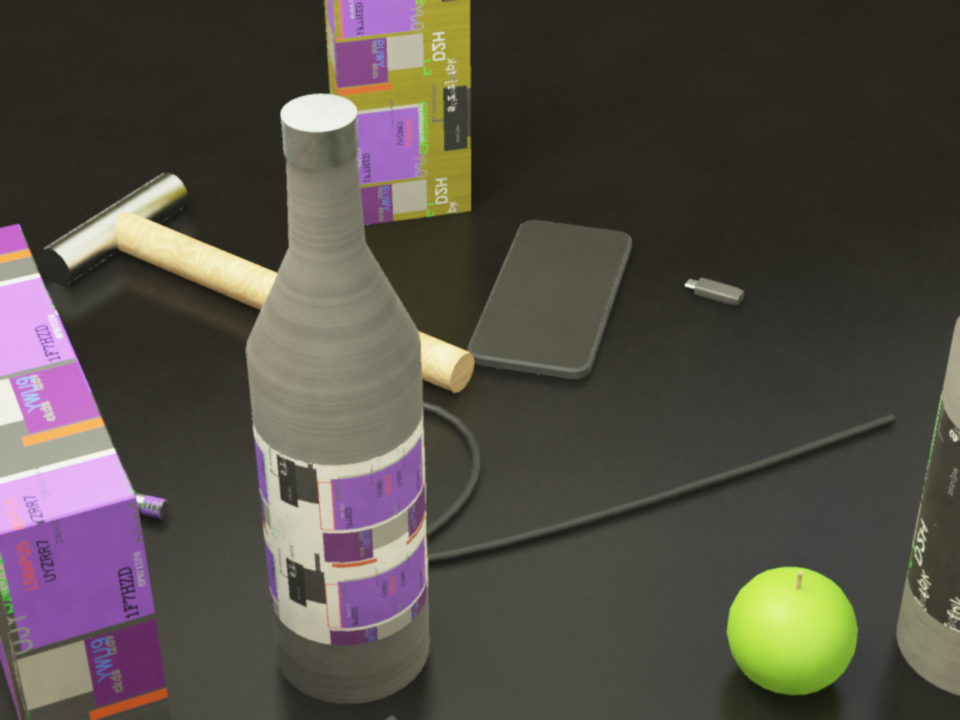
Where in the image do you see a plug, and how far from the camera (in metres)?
(716, 291), 1.129 metres

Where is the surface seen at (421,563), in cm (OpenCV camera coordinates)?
(-2.7, 9.5, 84.7)

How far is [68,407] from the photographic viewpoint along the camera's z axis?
74.4 centimetres

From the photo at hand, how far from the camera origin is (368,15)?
3.650 ft

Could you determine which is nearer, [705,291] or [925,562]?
[925,562]

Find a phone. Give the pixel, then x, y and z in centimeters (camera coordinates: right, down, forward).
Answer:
[551, 300], at (4.4, -3.7, 112.0)

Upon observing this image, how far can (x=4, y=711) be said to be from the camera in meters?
0.864

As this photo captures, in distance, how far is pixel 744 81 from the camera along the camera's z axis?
4.467 feet

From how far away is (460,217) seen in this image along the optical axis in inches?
47.69

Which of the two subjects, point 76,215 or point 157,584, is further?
point 76,215

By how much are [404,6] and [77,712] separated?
1.732ft

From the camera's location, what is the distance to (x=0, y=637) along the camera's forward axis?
82.2cm

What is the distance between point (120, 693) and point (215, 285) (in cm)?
41.5

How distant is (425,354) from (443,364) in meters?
0.013

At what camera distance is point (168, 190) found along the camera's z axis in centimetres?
119.5

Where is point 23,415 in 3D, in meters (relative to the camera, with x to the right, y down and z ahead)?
(-0.187, 0.023, 0.740)

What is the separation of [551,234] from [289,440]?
44.0 centimetres

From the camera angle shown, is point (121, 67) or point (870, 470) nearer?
point (870, 470)

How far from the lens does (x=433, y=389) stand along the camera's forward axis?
1.062 metres
